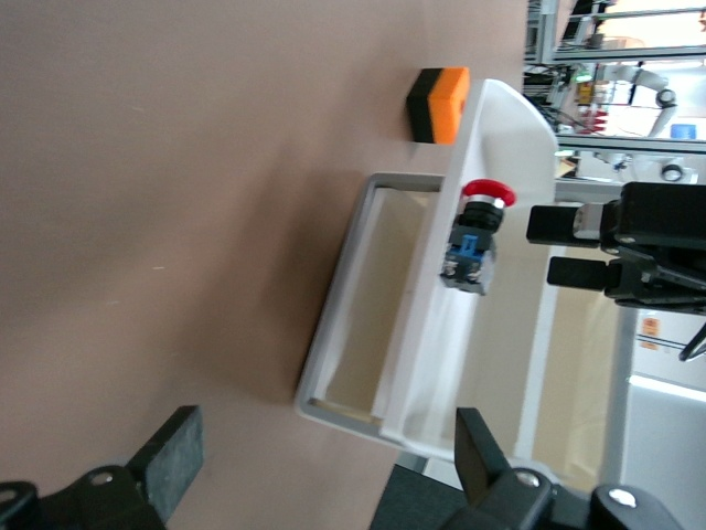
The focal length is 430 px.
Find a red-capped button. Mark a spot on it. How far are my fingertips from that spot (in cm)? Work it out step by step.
Where the fingertips would meet: pixel (329, 431), depth ~ 16.4 cm
Red-capped button: pixel (481, 187), depth ~ 34.3 cm
Forward = object depth - fingertip depth = 34.3 - 16.4 = 17.9 cm
Right of the fingertips ~ 11.1 cm
Down from the fingertips ~ -12.9 cm
Distance = sqrt(forward**2 + right**2 + down**2) = sqrt(17.9**2 + 11.1**2 + (-12.9)**2) = 24.7 cm
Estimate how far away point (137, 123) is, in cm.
24.3
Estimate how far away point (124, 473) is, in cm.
10.8
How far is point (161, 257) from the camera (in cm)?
27.5
